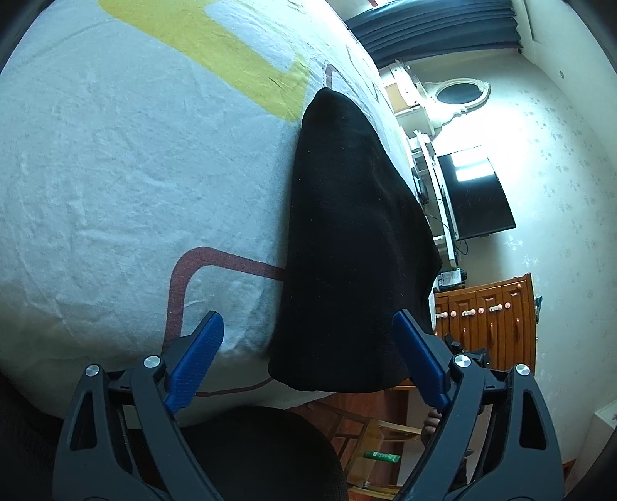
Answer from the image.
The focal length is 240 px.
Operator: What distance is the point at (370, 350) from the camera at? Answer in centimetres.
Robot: 13.3 cm
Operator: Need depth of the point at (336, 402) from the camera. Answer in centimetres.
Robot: 98.1 cm
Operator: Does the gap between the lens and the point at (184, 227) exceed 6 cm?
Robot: yes
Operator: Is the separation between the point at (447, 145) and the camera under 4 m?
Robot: yes
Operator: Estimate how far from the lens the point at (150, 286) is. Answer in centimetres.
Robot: 8.6 cm
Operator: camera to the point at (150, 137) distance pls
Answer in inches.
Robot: 3.7 in
